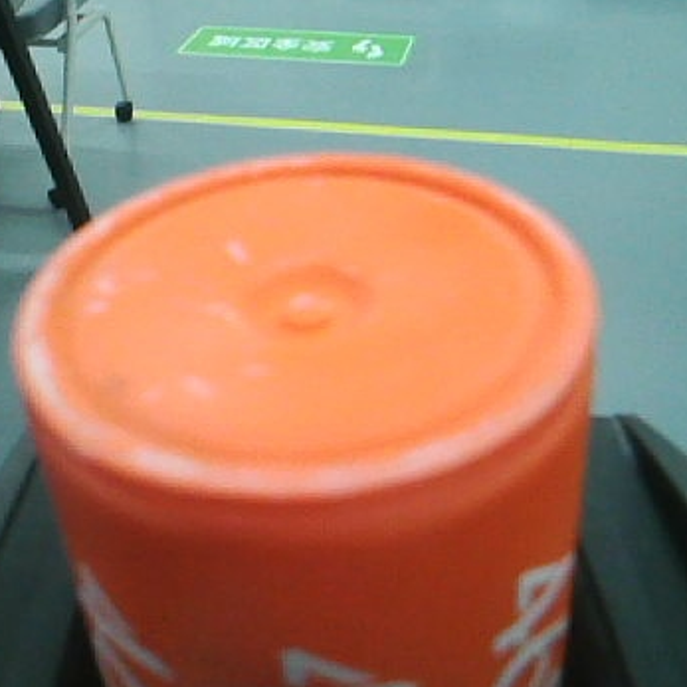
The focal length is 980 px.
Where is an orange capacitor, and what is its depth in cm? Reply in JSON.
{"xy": [305, 349], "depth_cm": 7.4}
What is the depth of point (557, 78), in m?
2.873
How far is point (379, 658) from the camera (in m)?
0.069
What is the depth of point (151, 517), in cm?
6.6
